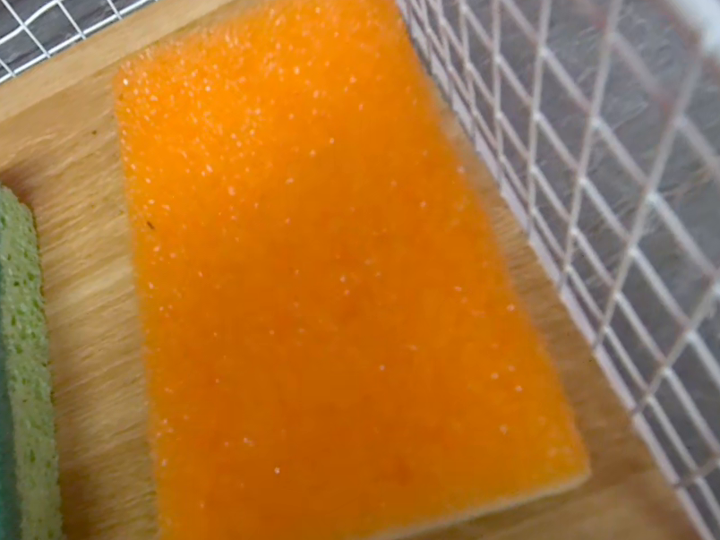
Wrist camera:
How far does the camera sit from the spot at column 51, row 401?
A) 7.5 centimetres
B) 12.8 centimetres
B
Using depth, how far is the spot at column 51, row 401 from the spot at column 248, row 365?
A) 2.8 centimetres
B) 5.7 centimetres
B
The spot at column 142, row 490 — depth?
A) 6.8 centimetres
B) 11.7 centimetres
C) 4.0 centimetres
B
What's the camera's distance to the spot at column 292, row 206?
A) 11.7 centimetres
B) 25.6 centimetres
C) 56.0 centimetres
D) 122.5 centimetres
A
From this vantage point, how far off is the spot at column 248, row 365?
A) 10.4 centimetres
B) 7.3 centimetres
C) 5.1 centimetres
A
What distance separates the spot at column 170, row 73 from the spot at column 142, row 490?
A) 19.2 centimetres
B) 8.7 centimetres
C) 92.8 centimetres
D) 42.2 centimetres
B
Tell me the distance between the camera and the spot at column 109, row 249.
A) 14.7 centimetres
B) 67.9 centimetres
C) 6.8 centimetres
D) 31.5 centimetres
A
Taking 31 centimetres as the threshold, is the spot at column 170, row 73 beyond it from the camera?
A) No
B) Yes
A
